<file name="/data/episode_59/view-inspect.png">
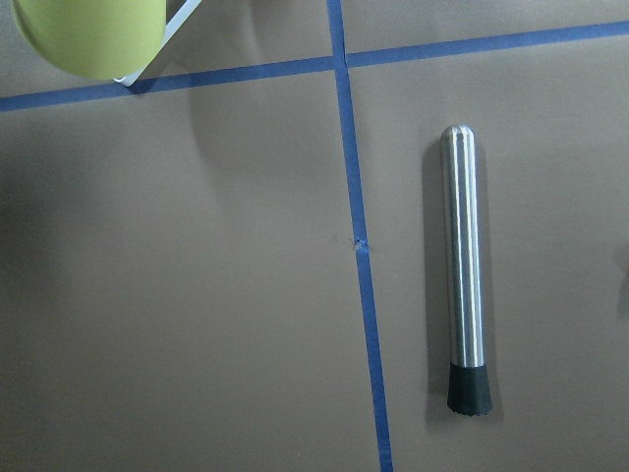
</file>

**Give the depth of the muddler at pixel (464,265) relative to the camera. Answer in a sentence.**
The distance between the camera and the muddler at pixel (464,265) comes out to 329 millimeters.

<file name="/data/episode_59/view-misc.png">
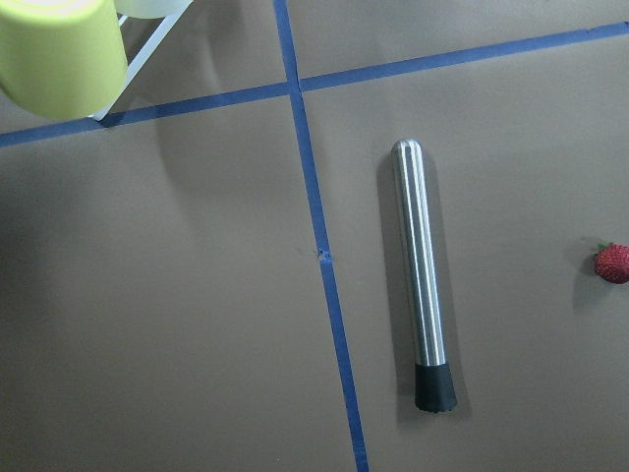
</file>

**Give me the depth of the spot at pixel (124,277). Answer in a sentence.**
The distance between the camera and the spot at pixel (124,277) comes out to 364 millimeters.

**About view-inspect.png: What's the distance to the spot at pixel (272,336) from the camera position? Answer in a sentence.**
The photo places the spot at pixel (272,336) at a depth of 350 millimeters.

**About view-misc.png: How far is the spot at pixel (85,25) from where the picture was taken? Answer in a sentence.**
The spot at pixel (85,25) sits 217 millimeters from the camera.

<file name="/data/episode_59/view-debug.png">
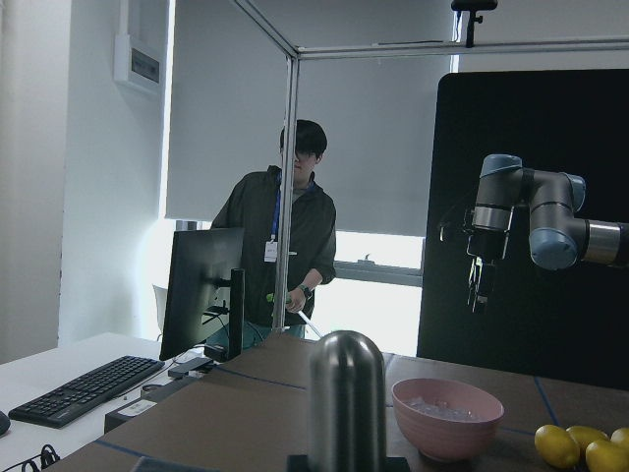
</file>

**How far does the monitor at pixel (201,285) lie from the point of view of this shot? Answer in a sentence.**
From where the picture was taken, the monitor at pixel (201,285) is about 1249 millimeters away.

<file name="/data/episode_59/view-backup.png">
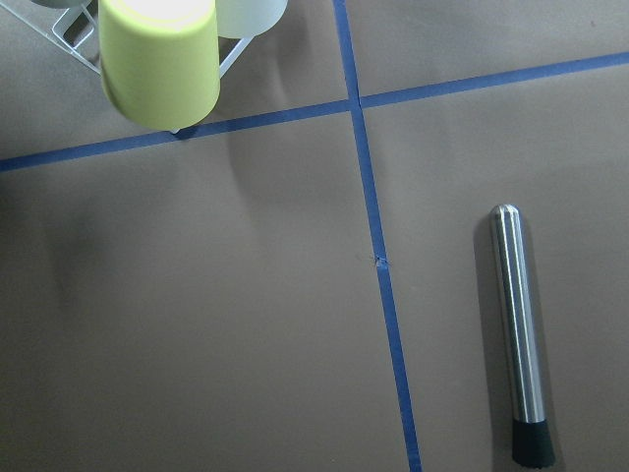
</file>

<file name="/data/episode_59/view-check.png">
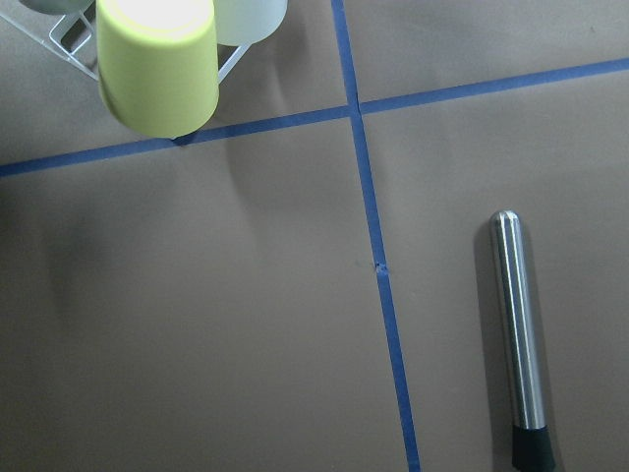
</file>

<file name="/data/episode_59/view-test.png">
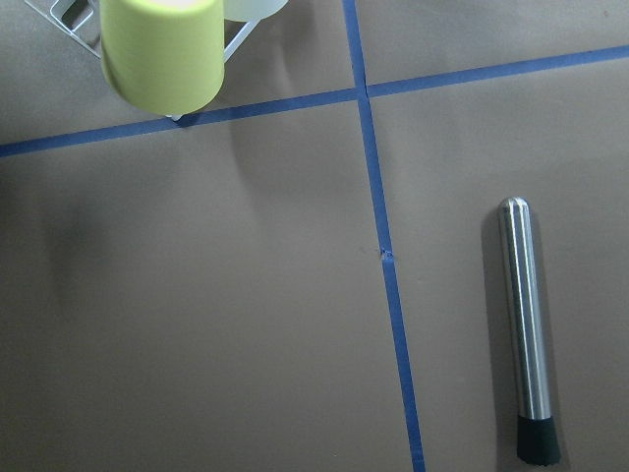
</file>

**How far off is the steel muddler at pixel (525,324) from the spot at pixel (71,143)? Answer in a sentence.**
The direct distance between the spot at pixel (71,143) and the steel muddler at pixel (525,324) works out to 397 millimeters.

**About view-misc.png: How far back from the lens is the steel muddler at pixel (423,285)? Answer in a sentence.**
The distance between the camera and the steel muddler at pixel (423,285) comes out to 350 millimeters.

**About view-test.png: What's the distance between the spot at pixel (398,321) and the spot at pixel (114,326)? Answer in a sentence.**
The vector from the spot at pixel (398,321) to the spot at pixel (114,326) has a length of 235 millimeters.

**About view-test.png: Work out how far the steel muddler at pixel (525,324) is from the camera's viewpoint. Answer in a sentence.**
The range from the camera to the steel muddler at pixel (525,324) is 362 millimeters.

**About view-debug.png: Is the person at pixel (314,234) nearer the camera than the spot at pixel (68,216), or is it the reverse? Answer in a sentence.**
Looking at the person at pixel (314,234) and the spot at pixel (68,216), the camera sits closer to the person at pixel (314,234).

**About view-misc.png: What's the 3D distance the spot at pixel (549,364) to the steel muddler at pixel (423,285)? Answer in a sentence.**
The straight-line distance between the spot at pixel (549,364) and the steel muddler at pixel (423,285) is 129 millimeters.

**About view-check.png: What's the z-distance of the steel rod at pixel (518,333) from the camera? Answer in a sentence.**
The steel rod at pixel (518,333) appears at a camera distance of 367 millimeters.

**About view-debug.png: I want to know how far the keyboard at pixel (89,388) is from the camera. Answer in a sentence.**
The z-distance from the camera to the keyboard at pixel (89,388) is 1192 millimeters.

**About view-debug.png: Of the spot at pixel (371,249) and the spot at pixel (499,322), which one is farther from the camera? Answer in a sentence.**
Comparing how far the spot at pixel (499,322) and the spot at pixel (371,249) are from the camera, the farther is the spot at pixel (371,249).

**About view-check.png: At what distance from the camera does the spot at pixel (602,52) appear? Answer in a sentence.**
The depth of the spot at pixel (602,52) is 376 millimeters.

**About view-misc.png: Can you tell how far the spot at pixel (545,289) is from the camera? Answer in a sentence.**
The estimated depth of the spot at pixel (545,289) from the camera is 368 millimeters.

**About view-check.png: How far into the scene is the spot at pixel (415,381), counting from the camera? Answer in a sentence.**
From where the picture was taken, the spot at pixel (415,381) is about 381 millimeters away.

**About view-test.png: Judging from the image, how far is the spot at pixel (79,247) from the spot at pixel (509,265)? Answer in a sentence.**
Measured in 3D, the distance from the spot at pixel (79,247) to the spot at pixel (509,265) is 352 millimeters.

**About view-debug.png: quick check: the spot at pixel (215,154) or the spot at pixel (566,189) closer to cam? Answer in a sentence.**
Measured from the camera, the closer of the spot at pixel (215,154) and the spot at pixel (566,189) is the spot at pixel (566,189).

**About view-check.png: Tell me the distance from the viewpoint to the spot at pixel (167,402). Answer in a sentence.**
The photo places the spot at pixel (167,402) at a depth of 386 millimeters.

